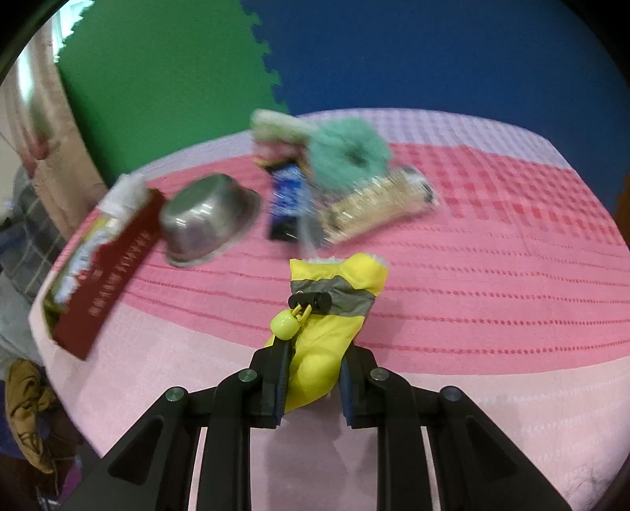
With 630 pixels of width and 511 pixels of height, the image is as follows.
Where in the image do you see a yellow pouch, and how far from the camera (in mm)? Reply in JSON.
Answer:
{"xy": [334, 312], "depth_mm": 106}

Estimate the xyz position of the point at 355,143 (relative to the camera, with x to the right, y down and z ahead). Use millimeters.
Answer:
(38, -110, 194)

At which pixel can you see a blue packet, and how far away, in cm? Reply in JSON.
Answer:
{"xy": [288, 201], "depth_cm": 20.2}

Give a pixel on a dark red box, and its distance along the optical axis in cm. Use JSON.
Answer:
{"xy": [110, 271], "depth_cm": 20.0}

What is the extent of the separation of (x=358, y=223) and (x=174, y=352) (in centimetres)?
17.6

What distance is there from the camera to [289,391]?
0.299 feet

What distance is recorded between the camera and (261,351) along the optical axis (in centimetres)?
9.6

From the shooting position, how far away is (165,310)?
192mm

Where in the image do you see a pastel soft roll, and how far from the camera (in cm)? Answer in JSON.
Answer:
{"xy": [276, 130], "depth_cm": 21.7}

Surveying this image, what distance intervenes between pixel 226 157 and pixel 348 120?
0.916 ft

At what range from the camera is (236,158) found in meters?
0.371

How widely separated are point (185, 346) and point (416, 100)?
0.520 m

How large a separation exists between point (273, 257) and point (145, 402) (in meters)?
0.166

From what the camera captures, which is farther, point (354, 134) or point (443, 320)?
point (354, 134)

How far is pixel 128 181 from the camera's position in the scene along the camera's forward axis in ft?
0.756

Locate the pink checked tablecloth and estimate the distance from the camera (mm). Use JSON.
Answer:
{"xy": [512, 256], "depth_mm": 145}

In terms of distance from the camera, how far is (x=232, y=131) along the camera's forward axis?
1.614ft

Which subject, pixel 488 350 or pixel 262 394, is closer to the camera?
pixel 262 394

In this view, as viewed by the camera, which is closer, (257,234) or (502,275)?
(502,275)

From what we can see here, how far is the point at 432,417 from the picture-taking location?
0.063m

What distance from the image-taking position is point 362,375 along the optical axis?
0.081 meters

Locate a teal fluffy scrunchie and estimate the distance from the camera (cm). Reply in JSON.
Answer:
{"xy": [351, 153], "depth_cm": 20.0}

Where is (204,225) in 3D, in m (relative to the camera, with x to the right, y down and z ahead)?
(-0.104, -0.040, 0.217)
